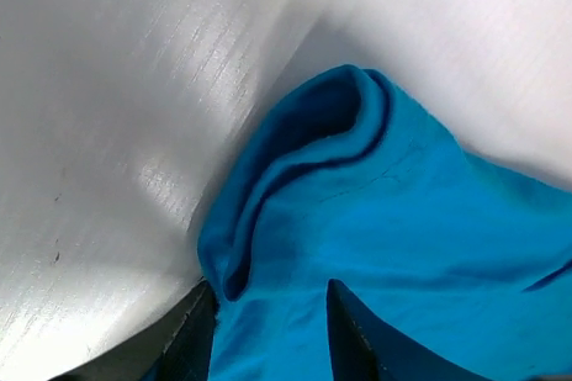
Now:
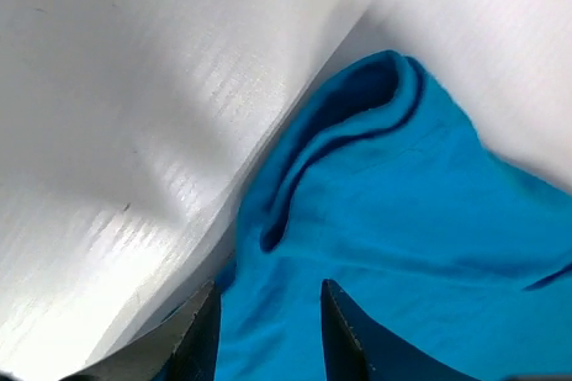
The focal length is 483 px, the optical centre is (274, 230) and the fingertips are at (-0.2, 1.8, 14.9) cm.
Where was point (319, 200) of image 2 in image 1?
[285, 230]
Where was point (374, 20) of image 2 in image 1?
[332, 24]
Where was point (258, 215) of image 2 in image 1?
[220, 247]
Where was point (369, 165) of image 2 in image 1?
[337, 194]
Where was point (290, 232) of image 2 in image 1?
[256, 274]
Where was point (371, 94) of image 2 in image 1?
[331, 113]
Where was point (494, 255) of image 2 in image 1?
[489, 261]
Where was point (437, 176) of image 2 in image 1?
[416, 195]
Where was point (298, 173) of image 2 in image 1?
[257, 205]
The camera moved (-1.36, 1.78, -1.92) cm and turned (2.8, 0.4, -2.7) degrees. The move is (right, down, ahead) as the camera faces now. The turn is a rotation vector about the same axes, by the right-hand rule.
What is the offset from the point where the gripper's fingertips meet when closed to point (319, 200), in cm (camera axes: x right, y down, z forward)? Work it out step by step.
In image 1: (285, 230)
Lens distortion: small
Without the rotation = (285, 230) rotated by (-2.8, -0.4, 2.7) degrees = (281, 254)
Disparity in y = 254 - 200 = 54 px
Pixels from centre = 254 - 230 = 24 px
Depth = (focal length · move down - pixels from centre · move ahead) / disparity = (483 · 1.78 - 24 · (-1.92)) / 54 = (859.74 - (-46.08)) / 54 = 905.82 / 54 = 16.8 cm
Right of the camera = (x - centre x) · depth / focal length = (319 - 274) · 16.8 / 483 = 1.6 cm
Down from the camera = (y - centre y) · depth / focal length = (200 - 230) · 16.8 / 483 = -1.0 cm
Offset = (right, down, depth) - fingertips = (1.6, -1.0, 16.8) - (-0.2, 1.8, 14.9) = (1.8, -2.8, 1.9) cm
Between the fingers? no
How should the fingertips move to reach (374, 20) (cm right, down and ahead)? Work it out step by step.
In image 1: (332, 24)
Lens distortion: small
Without the rotation = (332, 24) rotated by (-2.8, -0.4, 2.7) degrees = (336, 54)
Disparity in x = 336 - 374 = -38 px
Pixels from centre = 336 - 274 = 62 px
Depth = (focal length · move right - pixels from centre · move ahead) / disparity = (483 · (-1.36) - 62 · (-1.92)) / (-38) = (-656.88 - (-119.04)) / (-38) = -537.84 / (-38) = 14.2 cm
Right of the camera = (x - centre x) · depth / focal length = (374 - 274) · 14.2 / 483 = 2.9 cm
Down from the camera = (y - centre y) · depth / focal length = (20 - 230) · 14.2 / 483 = -6.2 cm
Offset = (right, down, depth) - fingertips = (2.9, -6.2, 14.2) - (-0.2, 1.8, 14.9) = (3.1, -8.0, -0.7) cm
Between the fingers? no
